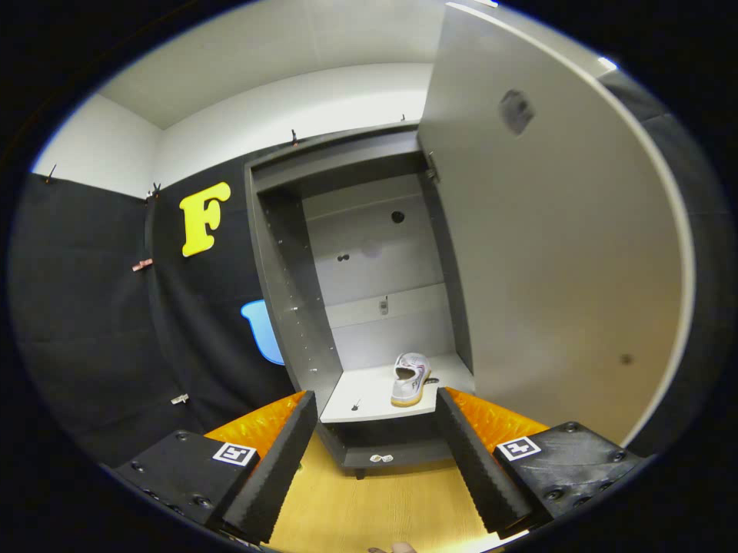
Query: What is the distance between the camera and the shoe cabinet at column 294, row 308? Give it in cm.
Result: Roughly 51.8 cm.
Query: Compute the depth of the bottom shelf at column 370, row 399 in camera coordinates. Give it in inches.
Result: 20.8 in from the camera.
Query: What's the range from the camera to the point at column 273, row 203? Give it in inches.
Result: That's 20.4 in.
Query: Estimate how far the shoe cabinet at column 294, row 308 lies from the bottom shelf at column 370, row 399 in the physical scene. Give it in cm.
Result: Best guess: 30.0 cm.
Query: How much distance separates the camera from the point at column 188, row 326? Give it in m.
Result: Maybe 0.823 m.
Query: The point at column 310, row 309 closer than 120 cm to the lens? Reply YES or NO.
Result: YES
